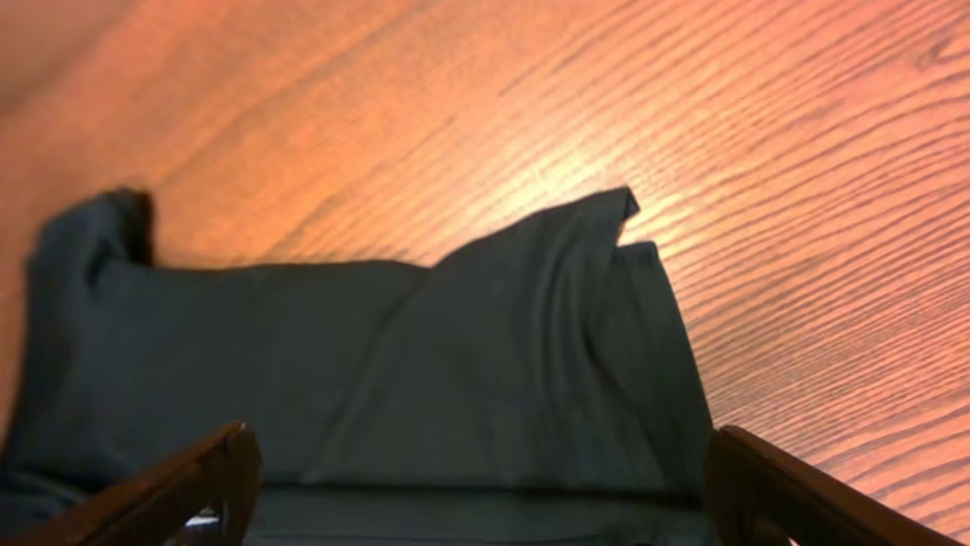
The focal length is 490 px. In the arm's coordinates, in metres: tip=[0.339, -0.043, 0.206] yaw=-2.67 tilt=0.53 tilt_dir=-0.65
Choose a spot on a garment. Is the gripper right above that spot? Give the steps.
Garment: at (470, 392)
Where the gripper would land: (567, 341)
Gap right in the picture ≈ -0.062 m
Gap up in the picture ≈ -0.034 m
Picture right, in the arm's axes = (cos(yaw), sin(yaw)) = (cos(-2.67), sin(-2.67)) = (-0.891, -0.454)
Picture up, in the arm's axes = (-sin(yaw), cos(yaw)) = (0.454, -0.891)
Move = gap right * picture right + gap up * picture up = -0.062 * (-0.891, -0.454) + (-0.034) * (0.454, -0.891) = (0.040, 0.058) m
New position = tip + move = (0.339, -0.043) + (0.040, 0.058) = (0.379, 0.015) m
Distance to move = sqrt(0.040^2 + 0.058^2) = 0.070 m
Lined up (within 0.02 m)? 0.070 >= 0.02, so no
